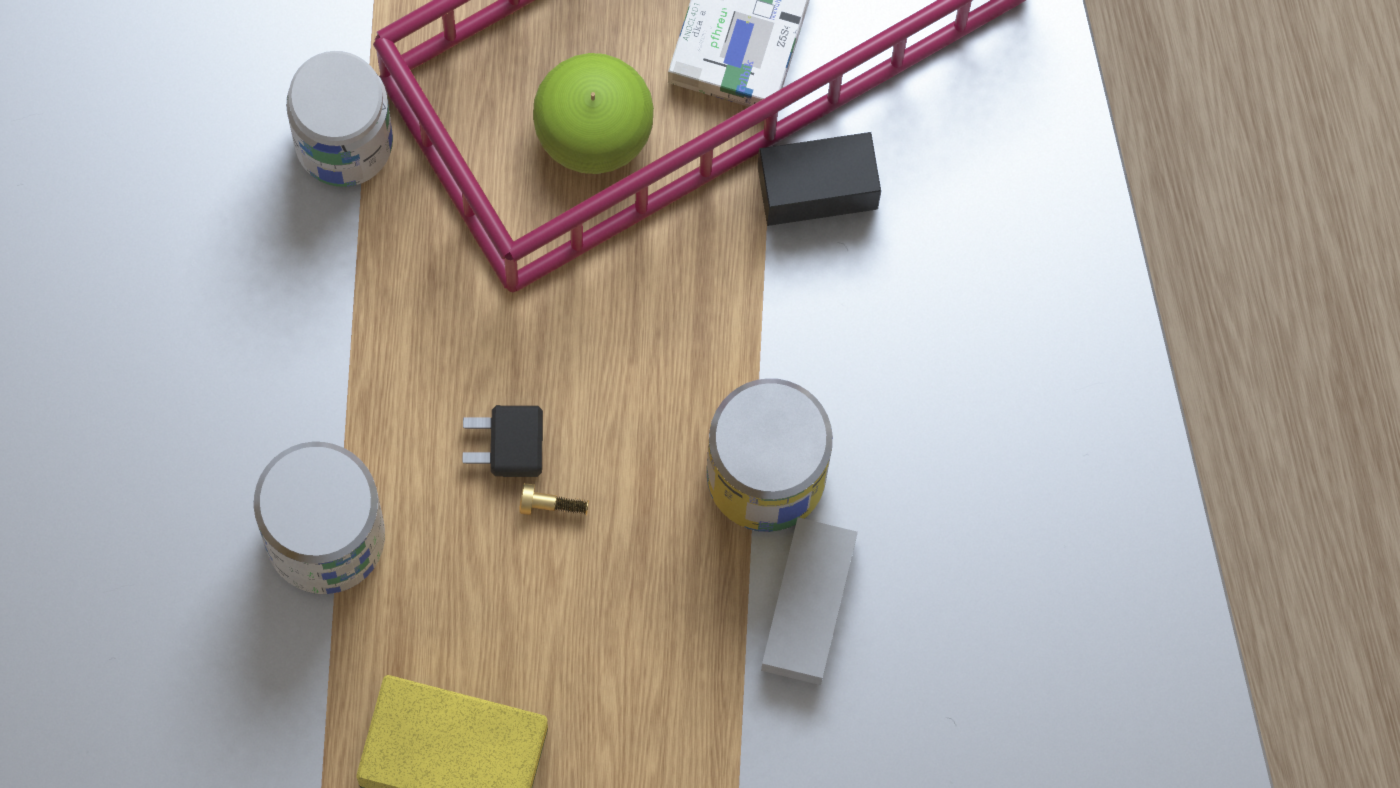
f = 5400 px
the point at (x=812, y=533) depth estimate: 3.30 m.
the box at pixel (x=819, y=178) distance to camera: 3.33 m.
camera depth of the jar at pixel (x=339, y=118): 3.27 m.
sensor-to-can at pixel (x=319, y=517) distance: 3.21 m.
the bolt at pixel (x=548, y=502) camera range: 3.31 m.
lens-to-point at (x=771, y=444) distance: 3.22 m.
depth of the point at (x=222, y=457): 3.33 m.
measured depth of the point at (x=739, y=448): 3.22 m.
